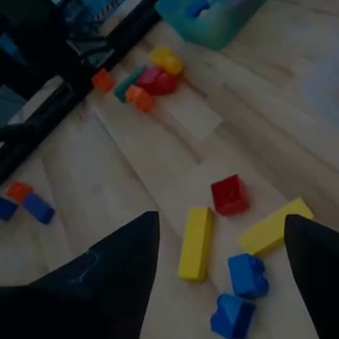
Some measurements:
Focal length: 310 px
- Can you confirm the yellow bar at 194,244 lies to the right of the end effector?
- no
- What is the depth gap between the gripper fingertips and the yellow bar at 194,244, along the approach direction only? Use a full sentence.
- In the pointing direction, the distance still to close between the jaws and the yellow bar at 194,244 is 17.1 centimeters.
